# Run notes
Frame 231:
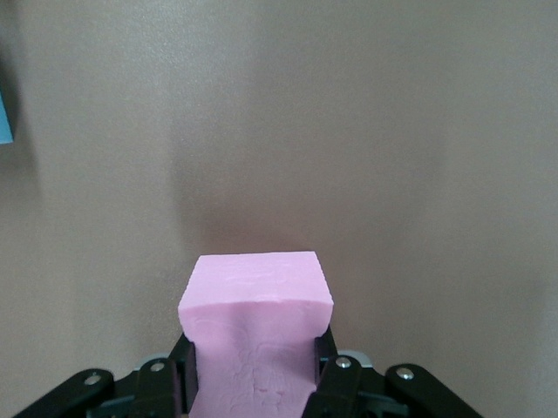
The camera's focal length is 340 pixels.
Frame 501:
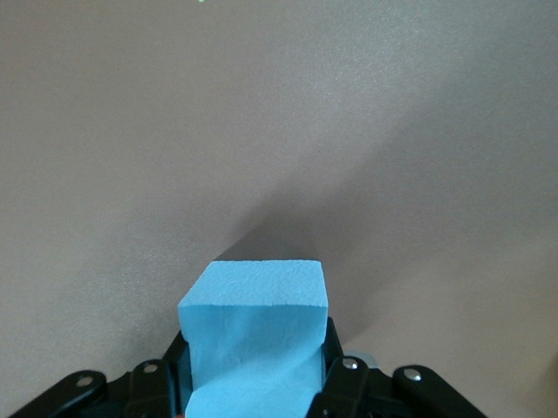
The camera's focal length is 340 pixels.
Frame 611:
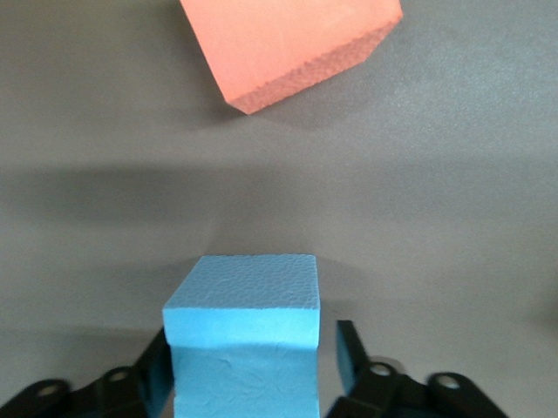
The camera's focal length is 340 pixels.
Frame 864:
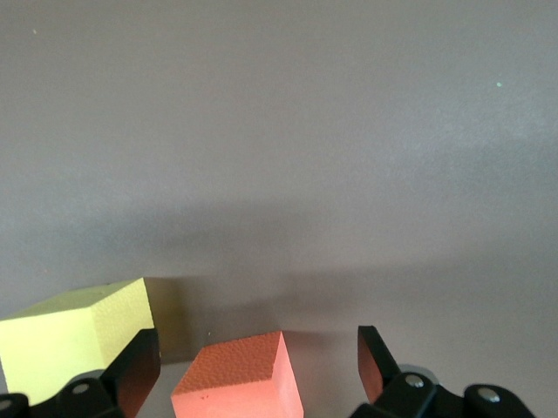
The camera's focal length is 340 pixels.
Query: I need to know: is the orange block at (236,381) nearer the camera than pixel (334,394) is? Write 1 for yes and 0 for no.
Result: 1
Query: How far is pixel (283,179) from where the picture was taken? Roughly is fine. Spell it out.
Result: twenty-three centimetres
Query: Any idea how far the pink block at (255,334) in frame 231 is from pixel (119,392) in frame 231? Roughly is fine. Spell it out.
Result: five centimetres
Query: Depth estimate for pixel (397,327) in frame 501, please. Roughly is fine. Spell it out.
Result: nineteen centimetres
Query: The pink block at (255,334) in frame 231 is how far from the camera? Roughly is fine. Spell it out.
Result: thirteen centimetres
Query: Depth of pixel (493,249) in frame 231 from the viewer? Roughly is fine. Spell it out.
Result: twenty centimetres
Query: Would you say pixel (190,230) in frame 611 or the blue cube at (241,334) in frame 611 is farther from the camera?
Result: pixel (190,230) in frame 611
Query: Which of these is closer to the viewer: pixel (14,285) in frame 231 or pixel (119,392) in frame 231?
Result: pixel (119,392) in frame 231
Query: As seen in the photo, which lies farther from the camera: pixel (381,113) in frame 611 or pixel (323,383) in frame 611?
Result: pixel (323,383) in frame 611
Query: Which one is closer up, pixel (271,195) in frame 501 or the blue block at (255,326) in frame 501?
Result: the blue block at (255,326) in frame 501
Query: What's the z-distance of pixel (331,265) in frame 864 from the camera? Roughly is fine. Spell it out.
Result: twenty-three centimetres
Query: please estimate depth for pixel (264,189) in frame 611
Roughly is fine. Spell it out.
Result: seventeen centimetres
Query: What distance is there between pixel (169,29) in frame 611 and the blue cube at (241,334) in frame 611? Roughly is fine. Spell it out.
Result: fourteen centimetres
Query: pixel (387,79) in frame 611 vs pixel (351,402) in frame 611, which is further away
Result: pixel (387,79) in frame 611
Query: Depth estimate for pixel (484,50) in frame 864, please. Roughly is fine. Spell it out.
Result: twenty-one centimetres
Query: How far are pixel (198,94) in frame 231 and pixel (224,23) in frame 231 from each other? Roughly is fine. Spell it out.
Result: four centimetres
